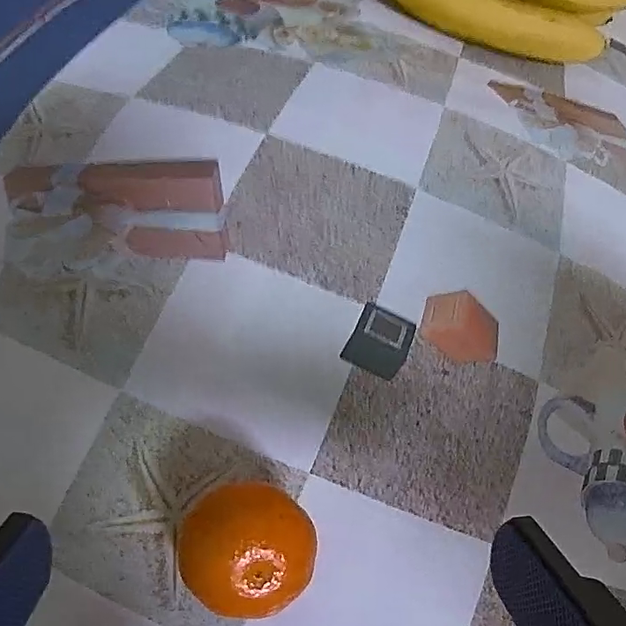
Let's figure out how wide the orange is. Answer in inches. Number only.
1.4

